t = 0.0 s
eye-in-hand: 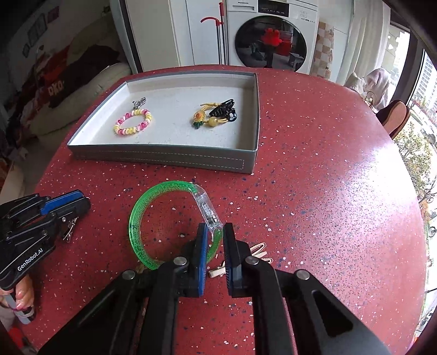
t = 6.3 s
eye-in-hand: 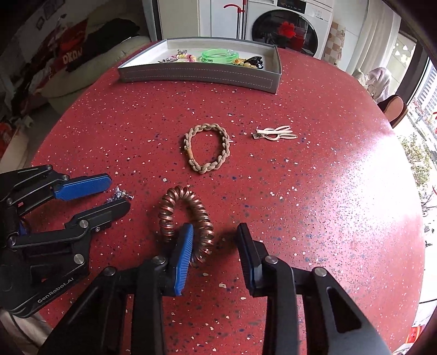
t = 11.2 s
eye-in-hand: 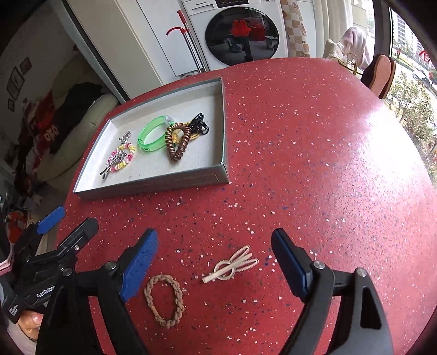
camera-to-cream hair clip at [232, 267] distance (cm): 14.4
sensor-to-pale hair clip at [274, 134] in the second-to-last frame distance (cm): 17.2
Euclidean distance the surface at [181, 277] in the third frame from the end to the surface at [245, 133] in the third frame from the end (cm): 18.5
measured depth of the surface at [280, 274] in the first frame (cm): 6.6
